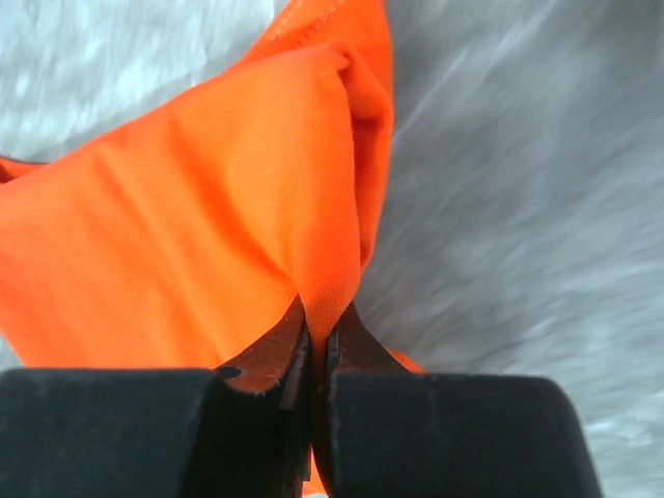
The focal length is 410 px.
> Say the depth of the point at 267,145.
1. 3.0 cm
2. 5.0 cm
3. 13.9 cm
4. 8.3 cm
3.
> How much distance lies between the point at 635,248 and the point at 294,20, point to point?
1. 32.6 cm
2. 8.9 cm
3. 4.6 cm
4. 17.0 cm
4.
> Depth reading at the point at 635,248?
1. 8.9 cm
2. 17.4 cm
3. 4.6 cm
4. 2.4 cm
2.
